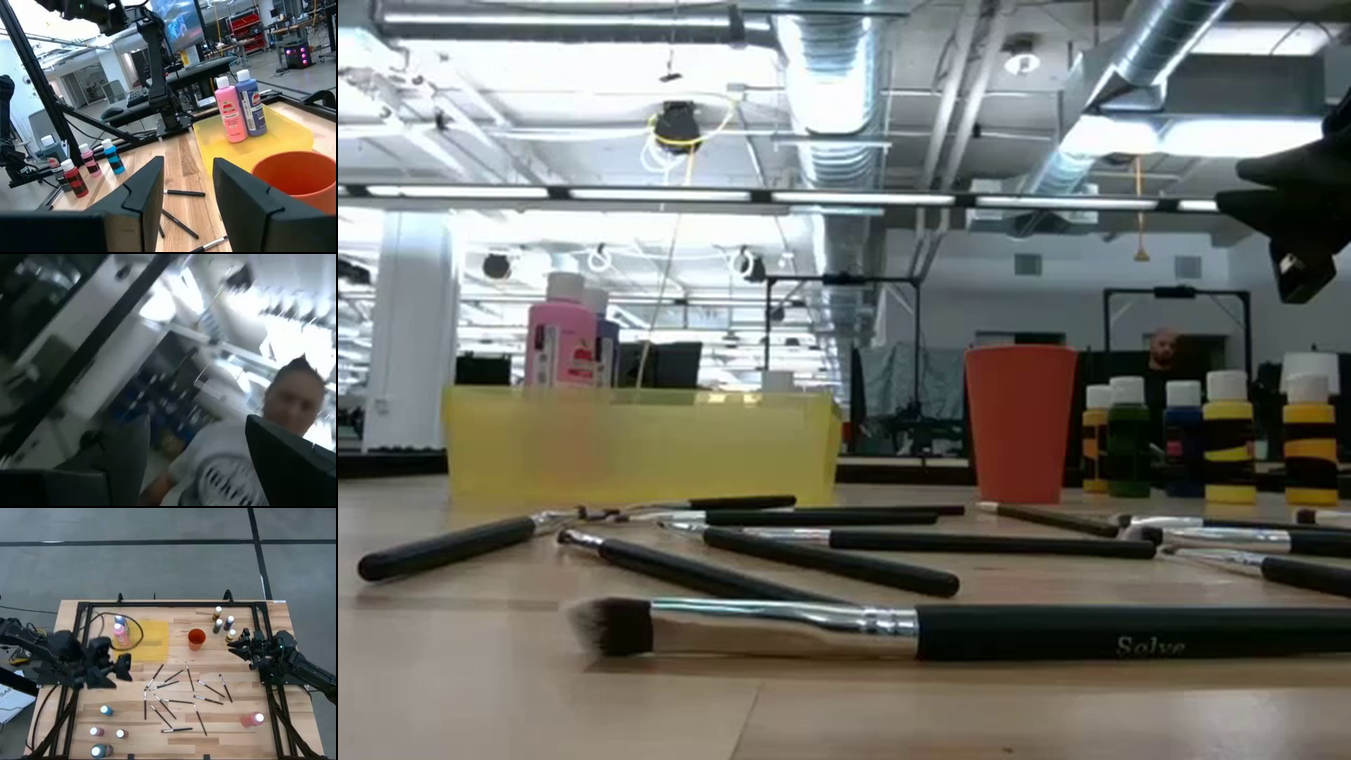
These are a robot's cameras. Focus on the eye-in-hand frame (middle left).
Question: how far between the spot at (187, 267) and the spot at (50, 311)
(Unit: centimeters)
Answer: Just about 206.1 centimeters.

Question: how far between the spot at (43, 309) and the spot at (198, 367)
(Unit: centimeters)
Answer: Just about 278.4 centimeters.

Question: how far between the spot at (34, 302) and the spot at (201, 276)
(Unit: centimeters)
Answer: Just about 230.9 centimeters.

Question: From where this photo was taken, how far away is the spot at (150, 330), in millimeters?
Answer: About 4216 millimeters.

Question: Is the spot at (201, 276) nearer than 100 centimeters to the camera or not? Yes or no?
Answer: No.

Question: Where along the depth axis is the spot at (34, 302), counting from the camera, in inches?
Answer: Depth: 125.2 inches.

